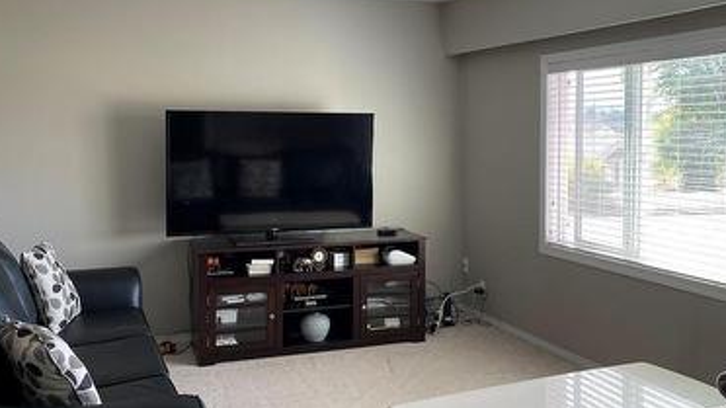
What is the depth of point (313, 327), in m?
4.367
